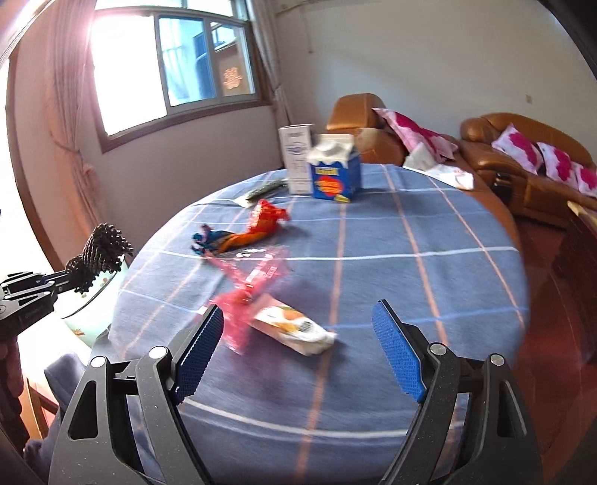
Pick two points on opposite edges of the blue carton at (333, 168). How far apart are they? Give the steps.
True span: about 8.6 cm
Edges: (310, 169), (360, 167)
Span in the image = sqrt((360 - 310)^2 + (169 - 167)^2) = 50 px
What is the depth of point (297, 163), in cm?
40.5
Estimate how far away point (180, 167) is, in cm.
142.0
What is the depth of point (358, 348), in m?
0.154
